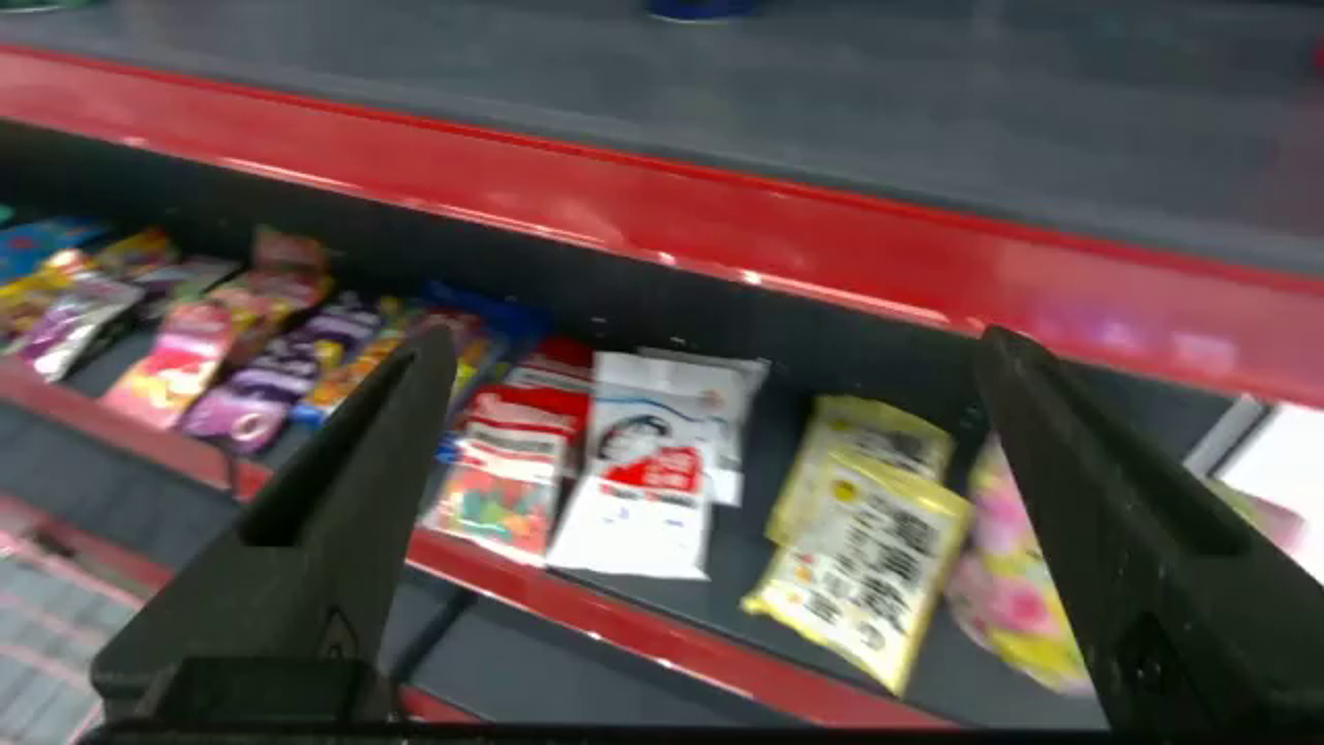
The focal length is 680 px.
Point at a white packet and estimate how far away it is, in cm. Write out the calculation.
Pixel: (636, 520)
Opposite edges: (625, 571), (664, 361)
Size in the image = sqrt((664 - 625)^2 + (571 - 361)^2) = 214 px
True size: about 21.2 cm
Depth = focal length * true size / size in the image = 680 * 21.2 / 214 = 67.4 cm
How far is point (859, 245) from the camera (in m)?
0.247
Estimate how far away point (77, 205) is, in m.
1.070
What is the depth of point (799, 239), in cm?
25.5
